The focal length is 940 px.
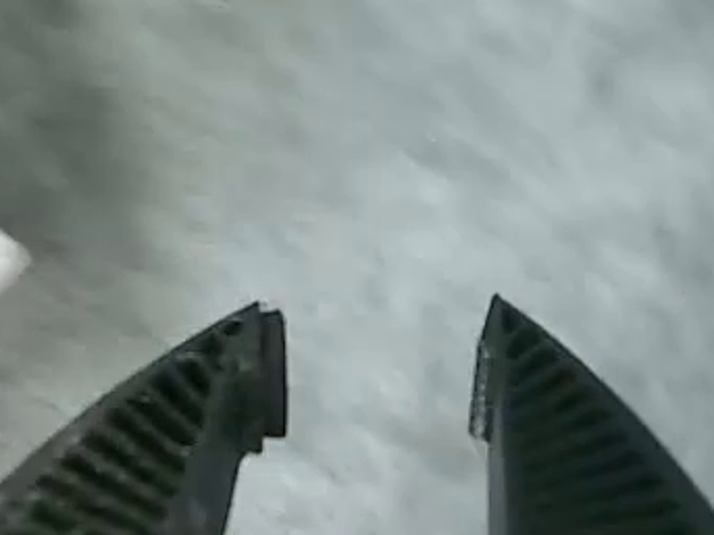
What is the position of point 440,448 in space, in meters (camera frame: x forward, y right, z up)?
(0.241, 0.021, -0.045)

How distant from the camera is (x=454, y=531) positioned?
0.838 feet

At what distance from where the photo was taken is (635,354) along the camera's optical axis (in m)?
0.224

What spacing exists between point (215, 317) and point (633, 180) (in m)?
0.100

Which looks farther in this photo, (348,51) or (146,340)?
(146,340)

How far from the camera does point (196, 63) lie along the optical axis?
193 mm

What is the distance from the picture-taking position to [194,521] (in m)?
0.104

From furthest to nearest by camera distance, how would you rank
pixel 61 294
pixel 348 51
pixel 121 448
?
pixel 61 294, pixel 348 51, pixel 121 448

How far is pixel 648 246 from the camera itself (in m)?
0.209

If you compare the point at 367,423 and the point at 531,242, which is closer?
the point at 531,242

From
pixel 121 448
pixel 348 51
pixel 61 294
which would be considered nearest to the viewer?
pixel 121 448

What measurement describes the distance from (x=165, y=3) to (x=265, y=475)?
12.5 cm

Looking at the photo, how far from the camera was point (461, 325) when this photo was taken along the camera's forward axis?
22.2 cm

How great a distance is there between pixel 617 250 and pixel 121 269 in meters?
0.113

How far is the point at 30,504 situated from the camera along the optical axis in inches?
3.77

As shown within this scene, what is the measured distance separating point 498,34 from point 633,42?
27mm

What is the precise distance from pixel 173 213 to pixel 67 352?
5.0 cm

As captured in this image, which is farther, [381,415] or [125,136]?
[381,415]

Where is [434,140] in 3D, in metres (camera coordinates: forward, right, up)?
(0.199, 0.016, 0.027)

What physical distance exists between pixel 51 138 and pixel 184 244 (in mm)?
37

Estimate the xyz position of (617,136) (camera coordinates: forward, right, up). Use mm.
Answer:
(197, 54, 27)

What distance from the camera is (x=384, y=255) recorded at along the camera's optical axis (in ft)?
0.700

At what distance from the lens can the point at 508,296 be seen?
0.217 meters
